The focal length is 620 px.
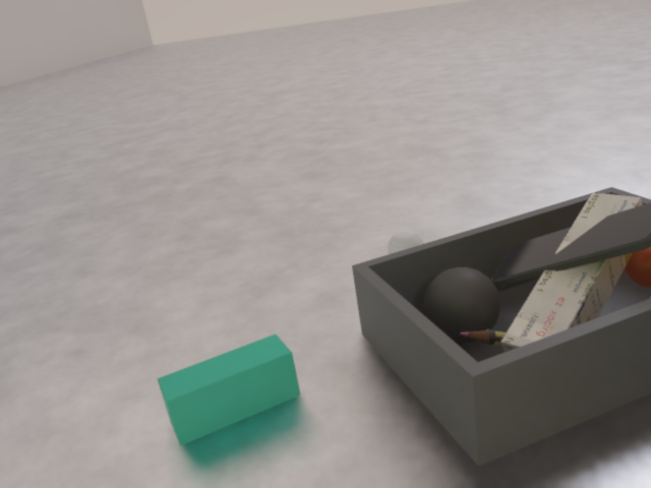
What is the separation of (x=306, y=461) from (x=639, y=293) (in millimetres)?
358

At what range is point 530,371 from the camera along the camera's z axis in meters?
0.413

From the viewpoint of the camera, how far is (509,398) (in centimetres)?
41.4

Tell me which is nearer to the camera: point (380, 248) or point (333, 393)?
point (333, 393)

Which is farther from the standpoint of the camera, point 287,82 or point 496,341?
point 287,82

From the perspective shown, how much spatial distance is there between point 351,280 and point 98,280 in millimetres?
349

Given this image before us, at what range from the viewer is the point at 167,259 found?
33.41 inches

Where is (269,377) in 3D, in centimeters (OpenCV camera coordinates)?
(-4.6, 11.0, 50.8)

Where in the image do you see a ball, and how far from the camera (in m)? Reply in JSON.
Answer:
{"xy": [462, 303], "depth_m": 0.522}

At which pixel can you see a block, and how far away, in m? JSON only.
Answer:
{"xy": [229, 387], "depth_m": 0.494}

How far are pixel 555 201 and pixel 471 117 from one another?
1.762 feet

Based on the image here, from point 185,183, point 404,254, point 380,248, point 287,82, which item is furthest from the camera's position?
point 287,82

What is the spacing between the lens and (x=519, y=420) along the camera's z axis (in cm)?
42.5

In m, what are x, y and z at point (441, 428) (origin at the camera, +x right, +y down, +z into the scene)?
(0.087, 0.139, 0.465)

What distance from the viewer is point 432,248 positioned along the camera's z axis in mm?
584

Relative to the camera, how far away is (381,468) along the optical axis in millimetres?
437

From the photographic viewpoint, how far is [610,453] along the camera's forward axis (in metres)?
0.418

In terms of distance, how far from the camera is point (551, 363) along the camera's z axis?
41.8 centimetres

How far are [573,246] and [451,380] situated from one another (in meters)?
0.174
